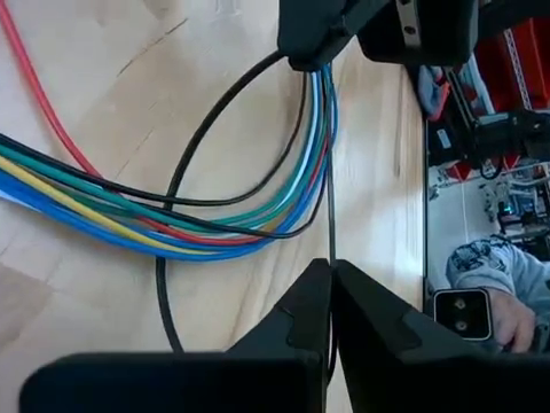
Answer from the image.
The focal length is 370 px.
camera-to-spot at pixel (x=523, y=311) minus camera-to-spot at pixel (x=256, y=212) in millimeters? Digits only. 325
camera-to-spot at pixel (x=335, y=62) minus camera-to-spot at pixel (x=254, y=93) in millimeters? Digits only. 92
camera-to-spot at pixel (x=64, y=102) minus camera-to-spot at pixel (x=257, y=329) in millimeters? Digits only. 51
distance from the spot at pixel (x=257, y=329) to the spot at pixel (x=335, y=62) in millimeters? Digits only. 262
Give me the depth of the spot at pixel (x=59, y=133). (in millimeters) Digits only. 113
Could you tell me how far apart the spot at pixel (x=64, y=102) and the spot at pixel (x=254, y=93) really are in millimeters? Digits only. 98
